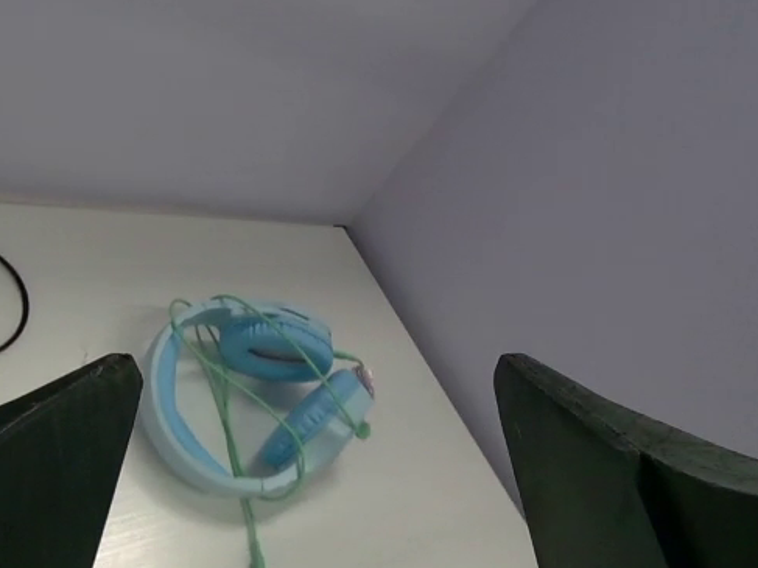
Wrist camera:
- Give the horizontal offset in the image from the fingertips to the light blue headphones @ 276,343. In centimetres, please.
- Left 5.1 centimetres
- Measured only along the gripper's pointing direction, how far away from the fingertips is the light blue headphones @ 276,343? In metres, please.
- Approximately 0.247 metres
